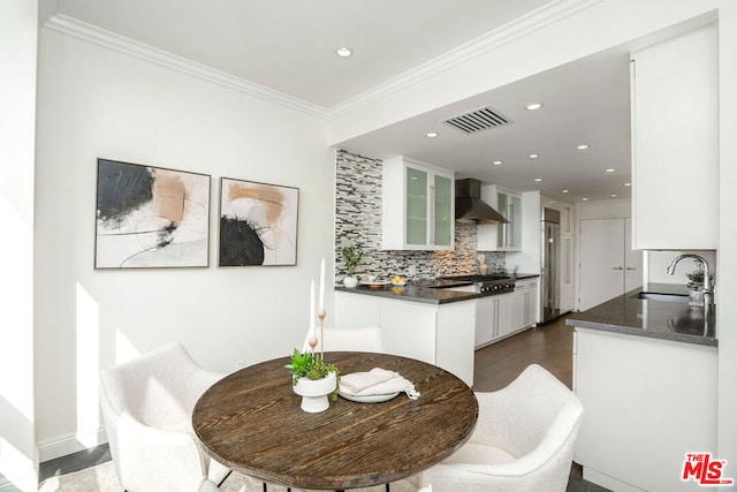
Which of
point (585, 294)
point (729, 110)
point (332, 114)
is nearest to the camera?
point (729, 110)

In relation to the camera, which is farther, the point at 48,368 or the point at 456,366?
the point at 456,366

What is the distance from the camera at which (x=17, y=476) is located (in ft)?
5.97

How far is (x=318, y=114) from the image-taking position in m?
3.49

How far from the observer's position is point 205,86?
2.77 metres

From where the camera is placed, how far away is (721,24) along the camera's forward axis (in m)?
1.54

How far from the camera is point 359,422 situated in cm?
117

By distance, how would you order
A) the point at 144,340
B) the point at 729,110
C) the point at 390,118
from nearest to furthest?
1. the point at 729,110
2. the point at 144,340
3. the point at 390,118

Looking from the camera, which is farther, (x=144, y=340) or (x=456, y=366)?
(x=456, y=366)

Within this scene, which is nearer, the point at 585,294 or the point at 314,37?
the point at 314,37

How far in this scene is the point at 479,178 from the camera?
207 inches

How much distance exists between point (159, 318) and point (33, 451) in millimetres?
913

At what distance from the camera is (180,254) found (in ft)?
8.52

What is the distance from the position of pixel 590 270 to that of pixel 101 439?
8.34m

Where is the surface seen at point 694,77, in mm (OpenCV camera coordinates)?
(1587, -817, 1702)

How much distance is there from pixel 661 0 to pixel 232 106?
283 cm

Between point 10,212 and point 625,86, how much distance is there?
3654mm

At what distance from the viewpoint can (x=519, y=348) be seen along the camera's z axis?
15.6 feet

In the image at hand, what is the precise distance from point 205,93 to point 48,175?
47.2 inches

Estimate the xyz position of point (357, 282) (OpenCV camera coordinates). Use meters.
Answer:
(-0.12, 0.40, 3.81)

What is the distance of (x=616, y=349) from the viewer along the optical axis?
191 centimetres

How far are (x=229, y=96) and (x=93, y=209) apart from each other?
1.33 metres

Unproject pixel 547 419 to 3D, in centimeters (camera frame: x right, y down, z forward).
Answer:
(68, 66, 132)
